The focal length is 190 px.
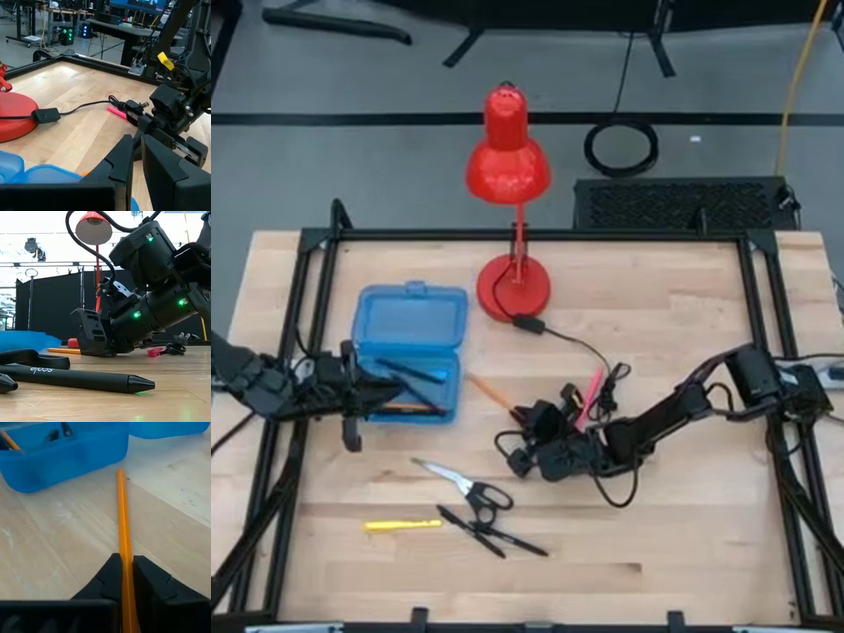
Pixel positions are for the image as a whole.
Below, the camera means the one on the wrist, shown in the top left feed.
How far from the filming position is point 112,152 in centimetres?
8.0

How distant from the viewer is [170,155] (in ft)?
0.245

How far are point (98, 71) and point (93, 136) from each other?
1.434 ft

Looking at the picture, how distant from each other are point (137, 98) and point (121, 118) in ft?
0.477

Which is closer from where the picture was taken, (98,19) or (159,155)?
(159,155)

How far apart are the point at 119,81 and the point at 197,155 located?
1.454 feet

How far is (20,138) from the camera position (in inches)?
13.37

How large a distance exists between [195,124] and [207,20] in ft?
0.853

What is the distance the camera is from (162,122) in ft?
1.068

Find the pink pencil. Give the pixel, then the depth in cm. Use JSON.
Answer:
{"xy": [116, 111], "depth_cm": 47.6}

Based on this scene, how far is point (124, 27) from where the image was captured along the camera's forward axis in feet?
3.986

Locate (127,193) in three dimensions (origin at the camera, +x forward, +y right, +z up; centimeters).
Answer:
(6.2, 0.7, -2.9)

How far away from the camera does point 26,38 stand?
3852 millimetres

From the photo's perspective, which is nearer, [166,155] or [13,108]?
[166,155]

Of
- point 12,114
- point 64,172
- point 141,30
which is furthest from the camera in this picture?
point 141,30

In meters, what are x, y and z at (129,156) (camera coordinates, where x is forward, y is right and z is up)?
(0.076, 0.010, -0.021)

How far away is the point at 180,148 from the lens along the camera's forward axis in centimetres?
31.5

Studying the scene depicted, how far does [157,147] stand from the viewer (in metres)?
0.084
